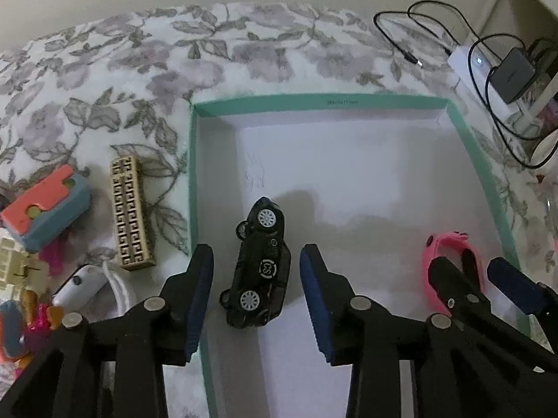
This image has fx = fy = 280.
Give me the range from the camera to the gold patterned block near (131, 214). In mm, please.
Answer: 168mm or so.
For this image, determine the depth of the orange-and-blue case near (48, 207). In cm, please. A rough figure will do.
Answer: Roughly 15cm from the viewpoint.
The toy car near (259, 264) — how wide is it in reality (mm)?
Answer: About 29mm.
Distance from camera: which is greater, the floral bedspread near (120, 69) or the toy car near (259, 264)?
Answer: It's the floral bedspread.
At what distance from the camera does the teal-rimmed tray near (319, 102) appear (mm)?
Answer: Depth: 205mm.
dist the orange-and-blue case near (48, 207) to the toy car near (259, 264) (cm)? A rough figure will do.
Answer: Roughly 14cm.
